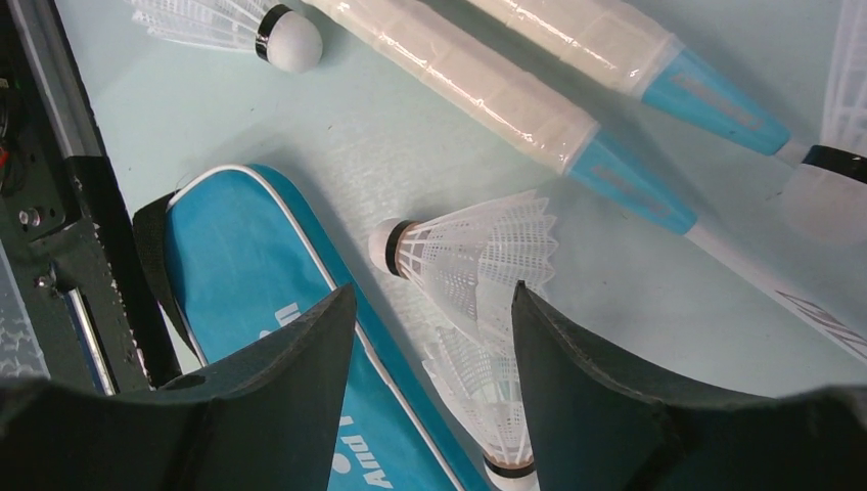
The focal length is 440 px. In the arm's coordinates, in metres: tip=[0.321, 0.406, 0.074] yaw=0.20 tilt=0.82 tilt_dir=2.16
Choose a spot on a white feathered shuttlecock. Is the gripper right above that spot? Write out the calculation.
White feathered shuttlecock: pixel (464, 255)
Going straight down, the gripper lands at: (481, 265)
Gap right in the picture ≈ -0.001 m
Gap up in the picture ≈ 0.008 m
Picture right, in the arm's axes = (cos(yaw), sin(yaw)) = (cos(0.20), sin(0.20)) = (0.980, 0.199)
Picture up, in the arm's axes = (-sin(yaw), cos(yaw)) = (-0.199, 0.980)
Move = gap right · picture right + gap up · picture up = -0.001 · (0.980, 0.199) + 0.008 · (-0.199, 0.980) = (-0.003, 0.008) m
Goal = tip + move = (0.321, 0.406) + (-0.003, 0.008) = (0.318, 0.414) m
Distance to move = √((-0.003)² + 0.008²) = 0.009 m
Lined up (within 0.02 m)? 0.009 < 0.02, so yes
